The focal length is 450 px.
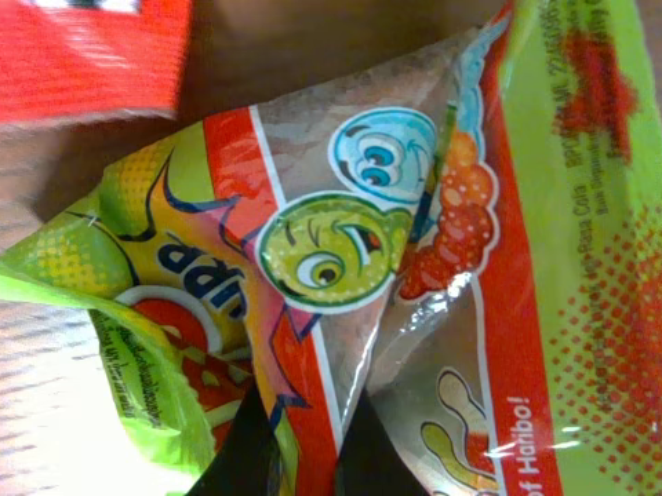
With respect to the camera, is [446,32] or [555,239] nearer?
[555,239]

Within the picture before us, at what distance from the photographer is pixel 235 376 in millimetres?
85

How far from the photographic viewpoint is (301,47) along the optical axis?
3.49 inches

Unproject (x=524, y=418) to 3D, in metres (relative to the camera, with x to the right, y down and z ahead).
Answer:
(0.028, 0.025, 0.067)

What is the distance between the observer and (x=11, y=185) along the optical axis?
84mm

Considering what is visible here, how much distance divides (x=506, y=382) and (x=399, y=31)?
0.227 feet

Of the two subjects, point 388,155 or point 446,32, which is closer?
point 388,155

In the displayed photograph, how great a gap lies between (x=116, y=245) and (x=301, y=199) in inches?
1.48

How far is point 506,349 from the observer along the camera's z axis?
6.7cm

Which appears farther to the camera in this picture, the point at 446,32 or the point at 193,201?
the point at 446,32

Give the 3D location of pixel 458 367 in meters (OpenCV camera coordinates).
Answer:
(0.020, 0.018, 0.071)

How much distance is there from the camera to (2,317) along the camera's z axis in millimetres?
90

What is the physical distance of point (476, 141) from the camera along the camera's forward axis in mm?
67

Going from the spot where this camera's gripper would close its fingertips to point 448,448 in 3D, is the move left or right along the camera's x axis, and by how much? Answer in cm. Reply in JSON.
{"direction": "right", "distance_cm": 2.6}

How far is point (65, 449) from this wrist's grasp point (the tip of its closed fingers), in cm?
5.7

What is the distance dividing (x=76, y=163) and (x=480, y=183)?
0.248ft

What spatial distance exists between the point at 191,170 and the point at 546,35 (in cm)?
5.6

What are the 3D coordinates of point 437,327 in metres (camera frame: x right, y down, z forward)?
(0.017, 0.013, 0.074)

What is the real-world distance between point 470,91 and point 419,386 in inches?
1.88

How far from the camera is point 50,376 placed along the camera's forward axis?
9.5 centimetres

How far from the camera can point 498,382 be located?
0.221 ft

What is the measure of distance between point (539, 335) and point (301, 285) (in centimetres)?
3.5

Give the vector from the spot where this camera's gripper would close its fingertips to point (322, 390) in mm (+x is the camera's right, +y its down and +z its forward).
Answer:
(6, -14, -30)

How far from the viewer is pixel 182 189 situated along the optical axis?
7.1 cm
